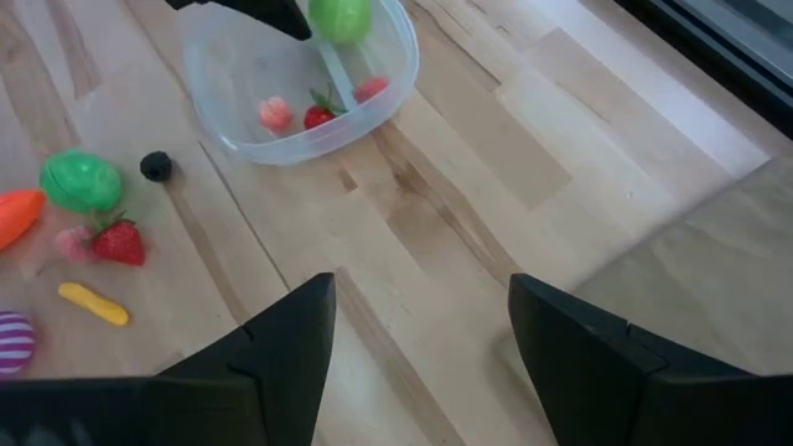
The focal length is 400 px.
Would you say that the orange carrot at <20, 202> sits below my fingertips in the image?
No.
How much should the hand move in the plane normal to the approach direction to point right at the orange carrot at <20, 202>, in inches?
To line the gripper up with the orange carrot at <20, 202> in its own frame, it should move 12.1 in left and 1.6 in down.
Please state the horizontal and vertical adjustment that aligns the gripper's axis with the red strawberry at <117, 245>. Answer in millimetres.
The gripper should go 217 mm left and 64 mm down.
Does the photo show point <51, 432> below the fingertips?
Yes.
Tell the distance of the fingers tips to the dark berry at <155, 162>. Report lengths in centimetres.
Around 30.5 cm to the dark berry at <155, 162>.
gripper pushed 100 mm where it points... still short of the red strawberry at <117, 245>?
yes
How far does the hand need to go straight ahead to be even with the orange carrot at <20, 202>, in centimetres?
Roughly 20.6 cm ahead of the tips.
